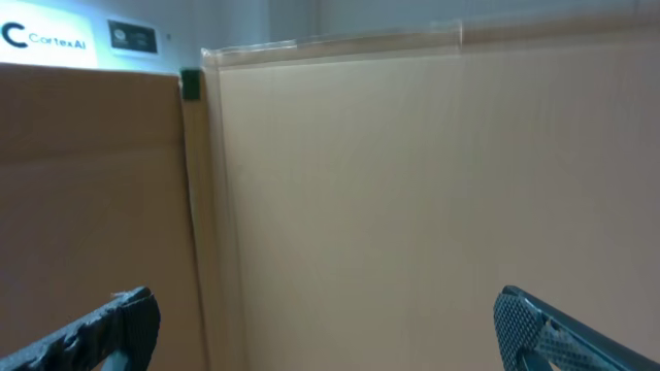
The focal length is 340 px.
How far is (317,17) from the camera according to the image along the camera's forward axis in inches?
92.61

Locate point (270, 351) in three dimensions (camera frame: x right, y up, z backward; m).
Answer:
(-0.146, -0.395, -0.794)

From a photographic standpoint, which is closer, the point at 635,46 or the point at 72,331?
the point at 72,331

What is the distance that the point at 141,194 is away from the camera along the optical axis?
24.65 inches

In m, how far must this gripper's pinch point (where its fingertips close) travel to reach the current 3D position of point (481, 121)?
0.450

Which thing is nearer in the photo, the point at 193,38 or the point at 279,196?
the point at 279,196

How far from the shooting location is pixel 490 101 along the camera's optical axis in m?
0.461

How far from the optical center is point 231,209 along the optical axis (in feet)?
2.463

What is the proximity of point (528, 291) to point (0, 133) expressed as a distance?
783mm

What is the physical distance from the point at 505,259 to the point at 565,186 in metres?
0.131

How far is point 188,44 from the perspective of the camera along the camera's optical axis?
7.051ft

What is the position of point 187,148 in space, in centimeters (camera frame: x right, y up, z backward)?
(-29.5, 7.6, -68.1)

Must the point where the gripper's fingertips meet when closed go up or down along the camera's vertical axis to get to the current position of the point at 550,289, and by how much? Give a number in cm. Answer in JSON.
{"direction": "down", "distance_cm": 11.1}

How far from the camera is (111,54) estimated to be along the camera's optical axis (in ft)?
6.064

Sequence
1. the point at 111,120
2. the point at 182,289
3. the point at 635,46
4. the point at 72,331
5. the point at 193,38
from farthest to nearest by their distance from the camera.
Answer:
the point at 193,38 → the point at 182,289 → the point at 111,120 → the point at 635,46 → the point at 72,331

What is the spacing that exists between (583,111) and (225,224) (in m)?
0.671

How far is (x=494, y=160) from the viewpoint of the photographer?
0.472 metres

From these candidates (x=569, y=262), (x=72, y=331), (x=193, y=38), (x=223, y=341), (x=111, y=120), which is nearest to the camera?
(x=72, y=331)

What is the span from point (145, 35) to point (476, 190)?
85.00 inches

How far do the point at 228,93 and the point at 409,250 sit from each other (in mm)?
478

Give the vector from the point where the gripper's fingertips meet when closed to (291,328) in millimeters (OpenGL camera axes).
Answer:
(-89, -282, -647)

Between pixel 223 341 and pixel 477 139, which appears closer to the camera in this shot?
pixel 477 139

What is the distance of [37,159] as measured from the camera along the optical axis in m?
0.500

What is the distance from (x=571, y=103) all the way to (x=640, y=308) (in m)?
0.274

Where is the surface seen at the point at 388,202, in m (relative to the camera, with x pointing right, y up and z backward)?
(0.095, -0.027, -0.567)

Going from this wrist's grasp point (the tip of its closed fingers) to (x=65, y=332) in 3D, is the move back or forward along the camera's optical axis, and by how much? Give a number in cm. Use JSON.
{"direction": "back", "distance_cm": 2.8}

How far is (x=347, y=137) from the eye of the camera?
1.910 ft
